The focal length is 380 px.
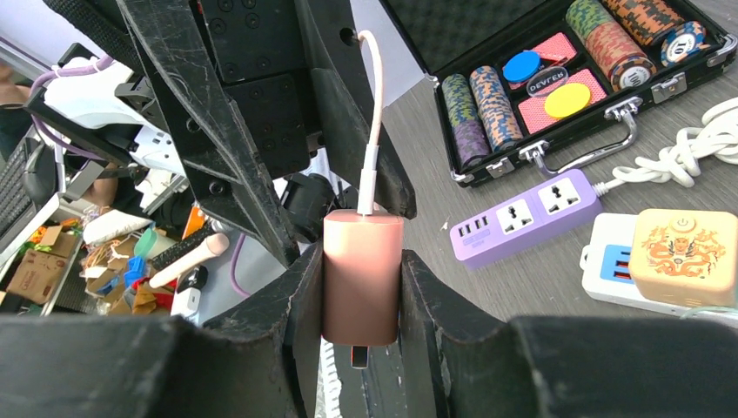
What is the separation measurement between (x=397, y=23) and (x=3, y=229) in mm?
843

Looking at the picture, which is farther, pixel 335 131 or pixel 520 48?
pixel 520 48

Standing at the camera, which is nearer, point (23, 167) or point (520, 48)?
point (520, 48)

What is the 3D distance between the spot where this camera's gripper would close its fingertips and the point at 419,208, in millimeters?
409

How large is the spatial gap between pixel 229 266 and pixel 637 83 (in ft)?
2.570

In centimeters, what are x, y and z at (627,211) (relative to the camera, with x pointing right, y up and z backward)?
(25.6, -0.1, -37.2)

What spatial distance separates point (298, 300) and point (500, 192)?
430mm

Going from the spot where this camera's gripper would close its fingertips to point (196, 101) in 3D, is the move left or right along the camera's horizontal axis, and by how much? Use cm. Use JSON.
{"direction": "left", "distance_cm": 5.9}

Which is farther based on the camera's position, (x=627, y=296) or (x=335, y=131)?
(x=627, y=296)

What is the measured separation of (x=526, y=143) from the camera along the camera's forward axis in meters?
0.442

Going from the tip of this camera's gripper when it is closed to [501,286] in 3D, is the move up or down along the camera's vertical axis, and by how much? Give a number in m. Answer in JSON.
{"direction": "down", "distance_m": 0.068}

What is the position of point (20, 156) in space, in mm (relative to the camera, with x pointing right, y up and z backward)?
(-636, 98, -676)

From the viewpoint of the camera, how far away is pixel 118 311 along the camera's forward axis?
8.945 feet

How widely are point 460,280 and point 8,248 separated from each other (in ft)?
2.831

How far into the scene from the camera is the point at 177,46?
0.134m

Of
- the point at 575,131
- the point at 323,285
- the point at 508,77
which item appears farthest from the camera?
the point at 508,77

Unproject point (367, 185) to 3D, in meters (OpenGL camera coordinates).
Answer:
(-0.001, 0.009, -0.134)

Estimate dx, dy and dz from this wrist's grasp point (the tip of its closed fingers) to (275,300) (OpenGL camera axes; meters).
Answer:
(-0.019, -0.004, 0.062)

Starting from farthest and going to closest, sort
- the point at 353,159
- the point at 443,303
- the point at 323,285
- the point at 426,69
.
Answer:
the point at 426,69 > the point at 353,159 > the point at 323,285 > the point at 443,303

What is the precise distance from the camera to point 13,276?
3.209 metres

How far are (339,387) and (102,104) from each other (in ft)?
1.381

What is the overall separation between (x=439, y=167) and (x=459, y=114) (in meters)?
0.085

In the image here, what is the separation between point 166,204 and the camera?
1.512 meters

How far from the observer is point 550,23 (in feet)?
1.722

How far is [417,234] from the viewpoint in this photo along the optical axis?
53.0 centimetres

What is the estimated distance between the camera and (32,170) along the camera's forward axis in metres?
0.608

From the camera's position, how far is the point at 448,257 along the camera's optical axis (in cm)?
48.0
